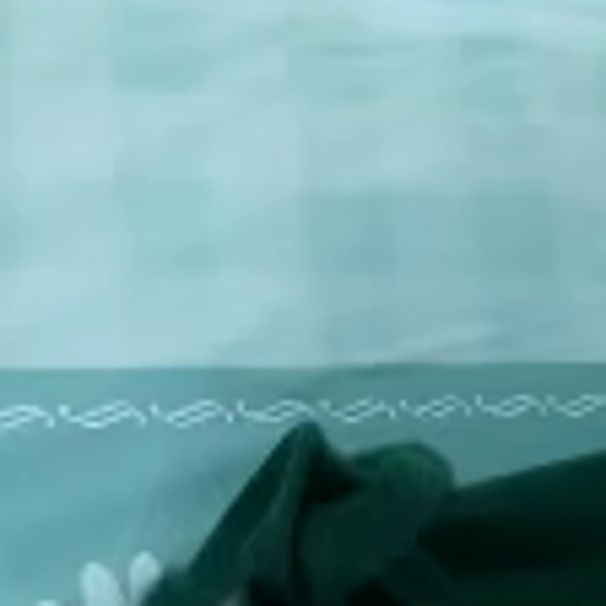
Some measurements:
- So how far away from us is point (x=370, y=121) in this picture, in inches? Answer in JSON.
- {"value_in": 22.7}
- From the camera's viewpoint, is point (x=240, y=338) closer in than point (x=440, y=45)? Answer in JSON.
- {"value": true}
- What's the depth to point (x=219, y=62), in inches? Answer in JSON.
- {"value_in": 22.1}
